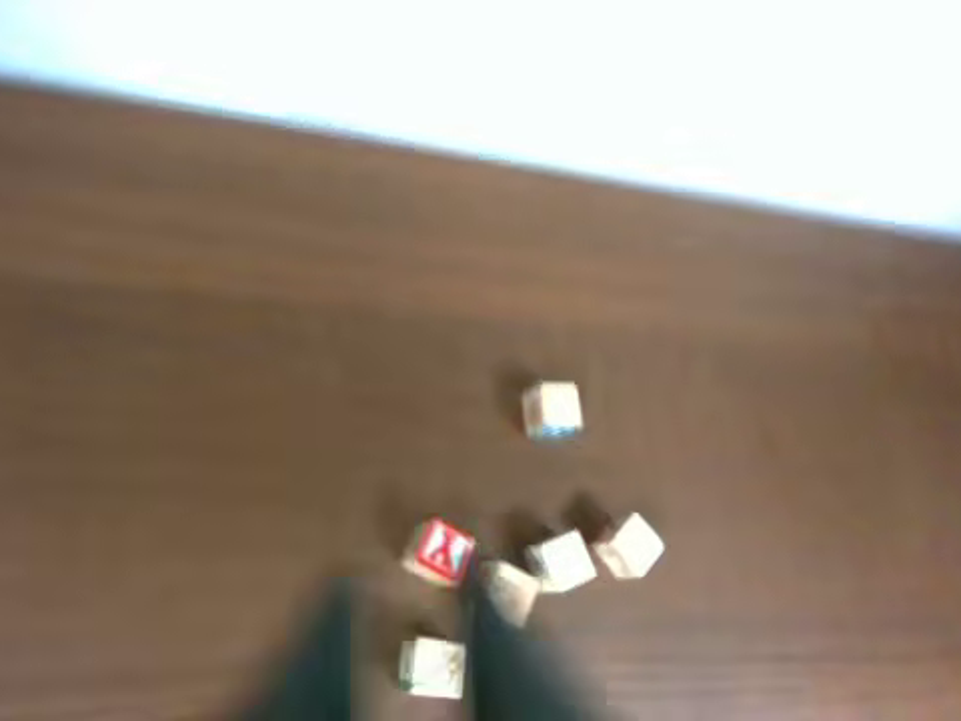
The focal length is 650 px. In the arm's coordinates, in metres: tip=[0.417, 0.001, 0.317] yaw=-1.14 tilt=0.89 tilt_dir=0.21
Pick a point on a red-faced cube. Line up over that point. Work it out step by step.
Red-faced cube: pixel (439, 553)
Spot straight below the gripper: (265, 627)
Error right in the picture ~ 0.098 m
Error up in the picture ~ 0.043 m
Picture right, in the arm's axes = (cos(yaw), sin(yaw)) = (cos(-1.14), sin(-1.14)) = (0.418, -0.909)
Picture up, in the arm's axes = (-sin(yaw), cos(yaw)) = (0.909, 0.418)
Move = error right * picture right + error up * picture up = 0.098 * (0.418, -0.909) + 0.043 * (0.909, 0.418) = (0.080, -0.071) m
Goal = tip + move = (0.417, 0.001) + (0.080, -0.071) = (0.497, -0.070) m
Length of the move = sqrt(0.080**2 + (-0.071)**2) = 0.107 m
Lined up before the move (within 0.02 m)? 0.107 >= 0.02, so no
